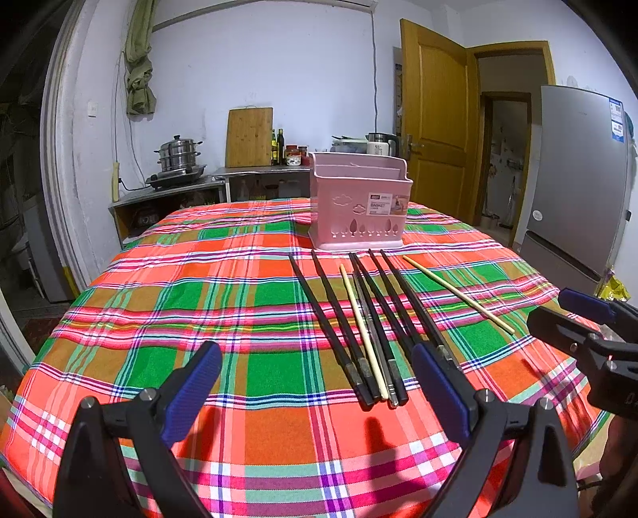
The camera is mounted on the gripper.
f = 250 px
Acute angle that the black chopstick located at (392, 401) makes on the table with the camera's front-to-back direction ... 2°
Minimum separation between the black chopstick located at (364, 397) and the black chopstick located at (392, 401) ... 1 centimeter
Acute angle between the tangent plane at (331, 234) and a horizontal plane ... 88°
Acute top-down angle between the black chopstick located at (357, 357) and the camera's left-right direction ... 77°
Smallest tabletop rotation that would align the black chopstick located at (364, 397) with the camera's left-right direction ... 58°
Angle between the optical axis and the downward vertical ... 63°
